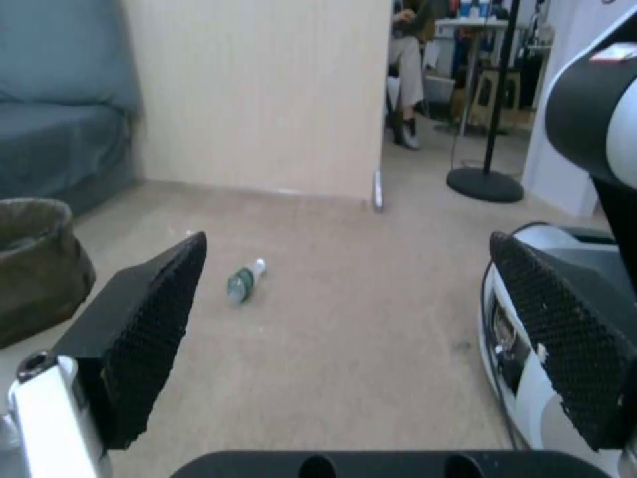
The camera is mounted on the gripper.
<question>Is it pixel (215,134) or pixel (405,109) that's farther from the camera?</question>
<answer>Pixel (405,109), by depth.</answer>
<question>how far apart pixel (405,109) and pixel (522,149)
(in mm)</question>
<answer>Best guess: 1229 mm.</answer>
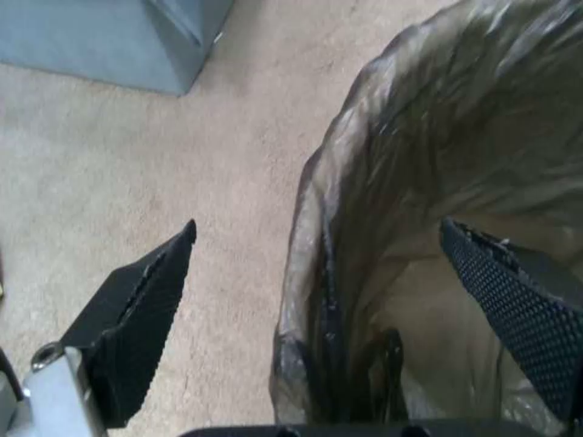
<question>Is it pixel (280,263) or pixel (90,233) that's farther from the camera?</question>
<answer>Pixel (90,233), by depth.</answer>
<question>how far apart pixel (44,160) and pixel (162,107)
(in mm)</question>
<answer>Best guess: 213 mm.</answer>
